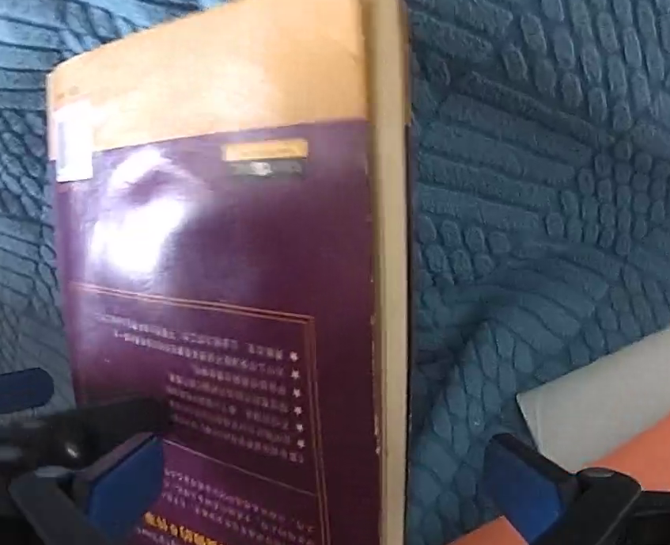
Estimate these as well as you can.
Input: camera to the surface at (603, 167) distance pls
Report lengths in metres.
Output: 0.174 m
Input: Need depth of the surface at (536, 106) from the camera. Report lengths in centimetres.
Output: 16.1 cm
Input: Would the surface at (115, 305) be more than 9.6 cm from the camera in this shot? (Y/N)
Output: Y
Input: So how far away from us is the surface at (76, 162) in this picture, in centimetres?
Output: 16.6 cm
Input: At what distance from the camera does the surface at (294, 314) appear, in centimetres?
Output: 13.7 cm
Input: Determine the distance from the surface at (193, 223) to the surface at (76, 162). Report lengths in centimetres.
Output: 5.3 cm
